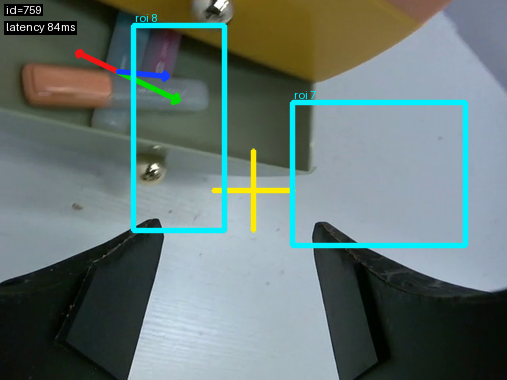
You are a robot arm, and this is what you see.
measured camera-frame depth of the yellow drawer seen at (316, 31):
0.171 m
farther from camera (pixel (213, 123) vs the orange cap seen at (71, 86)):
pixel (213, 123)
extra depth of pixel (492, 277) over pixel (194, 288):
0.294 m
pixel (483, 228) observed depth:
0.562 m
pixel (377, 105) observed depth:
0.423 m
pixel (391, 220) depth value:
0.421 m
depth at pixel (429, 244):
0.466 m
